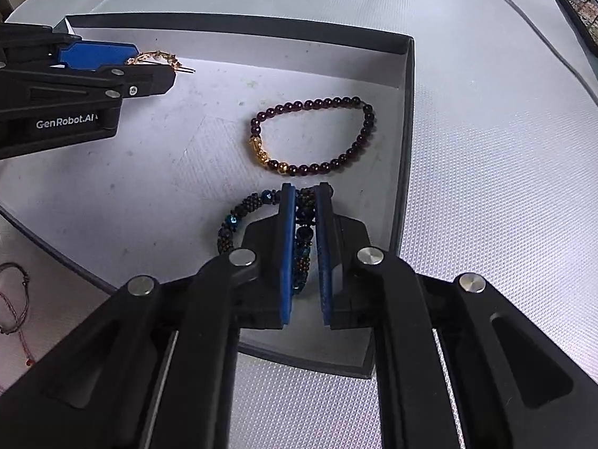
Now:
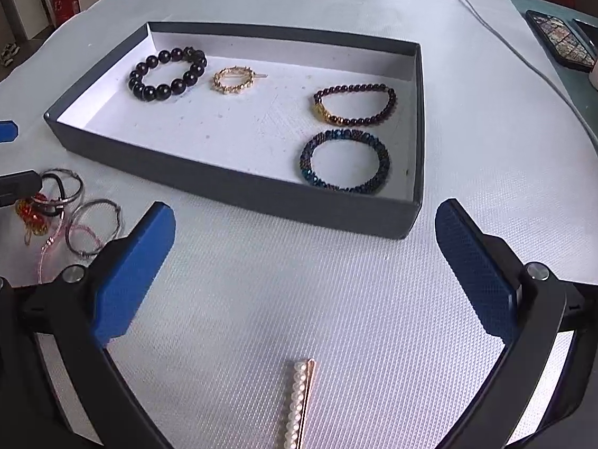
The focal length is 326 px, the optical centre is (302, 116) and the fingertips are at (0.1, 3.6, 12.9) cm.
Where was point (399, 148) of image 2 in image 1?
[371, 207]
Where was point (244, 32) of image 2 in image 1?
[175, 23]
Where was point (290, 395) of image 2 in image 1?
out of view
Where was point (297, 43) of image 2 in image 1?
[242, 37]
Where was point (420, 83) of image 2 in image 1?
[410, 95]
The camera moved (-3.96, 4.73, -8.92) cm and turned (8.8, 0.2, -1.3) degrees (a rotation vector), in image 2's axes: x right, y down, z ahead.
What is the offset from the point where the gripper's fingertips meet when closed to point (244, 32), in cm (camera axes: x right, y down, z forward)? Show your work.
Match in image 1: (175, 23)
Lens distortion: too large to triangulate
Depth ~ 30.9 cm
Right of the camera ~ -5.7 cm
Down from the camera ~ -8.2 cm
From the fingertips = (right, down, depth) - fingertips = (-5.7, -8.2, 30.9) - (0.1, 3.6, 12.9) = (-5.8, -11.8, 18.0) cm
Would closing now pinch that exact spot? no
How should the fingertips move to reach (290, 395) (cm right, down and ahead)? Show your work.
Match in image 1: out of view, so can't triangulate
Depth ~ 11.4 cm
Right of the camera ~ -0.6 cm
Down from the camera ~ 13.5 cm
From the fingertips = (right, down, depth) - fingertips = (-0.6, 13.5, 11.4) - (0.1, 3.6, 12.9) = (-0.7, 9.9, -1.5) cm
Would closing now pinch that exact spot? no
